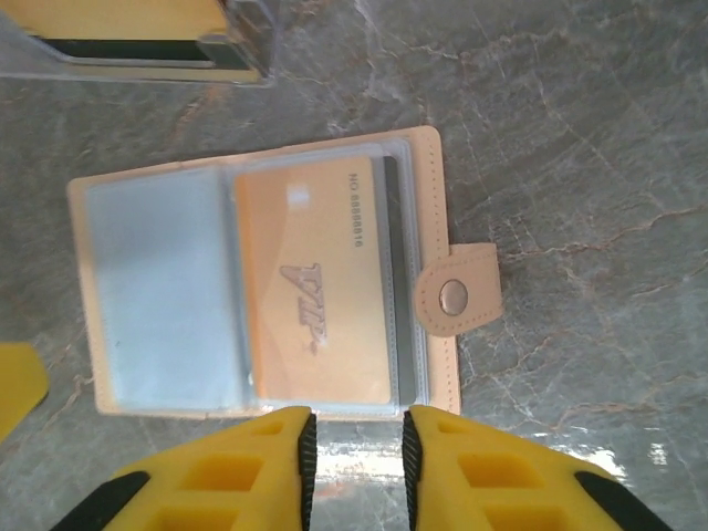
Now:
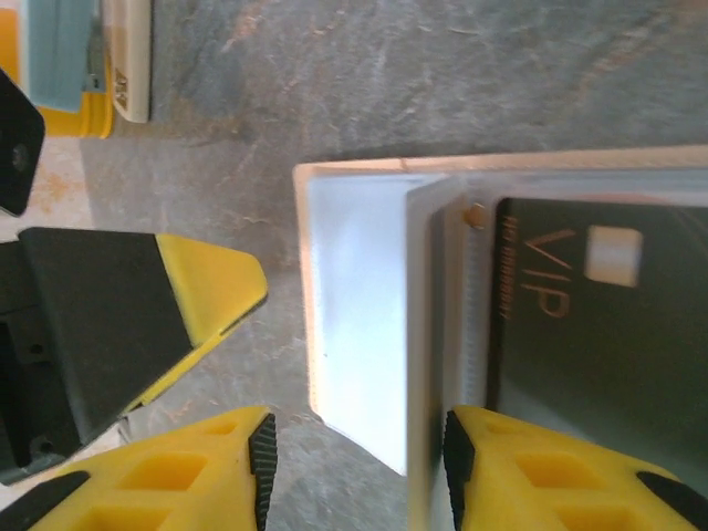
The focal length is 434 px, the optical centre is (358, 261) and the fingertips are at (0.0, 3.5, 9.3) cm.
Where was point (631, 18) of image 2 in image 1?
[190, 98]
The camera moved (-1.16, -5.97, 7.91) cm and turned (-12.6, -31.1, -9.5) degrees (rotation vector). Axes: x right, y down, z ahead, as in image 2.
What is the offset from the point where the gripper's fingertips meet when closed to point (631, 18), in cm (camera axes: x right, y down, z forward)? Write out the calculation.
Match in image 1: (190, 98)
Lens distortion: small
Without the rotation = (190, 98) rotated by (12.6, 31.1, 9.5) degrees = (469, -22)
Parallax in x = 469 - 631 = -162 px
Pixels from centre = 469 - 358 = 111 px
Depth = (focal length · move right - pixels from centre · move ahead) / parallax = (434 · (-1.16) - 111 · 7.91) / (-162) = (-503.44 - 878.01) / (-162) = -1381.45 / (-162) = 8.5 cm
Right of the camera = (x - centre x) · depth / focal length = (631 - 358) · 8.5 / 434 = 5.3 cm
Down from the camera = (y - centre y) · depth / focal length = (18 - 261) · 8.5 / 434 = -4.8 cm
Offset = (right, down, depth) - fingertips = (5.3, -4.8, 8.5) - (0.0, 3.5, 9.3) = (5.3, -8.3, -0.8) cm
Between the fingers? no
